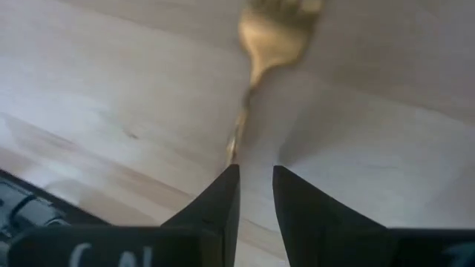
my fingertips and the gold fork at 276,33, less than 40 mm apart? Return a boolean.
False
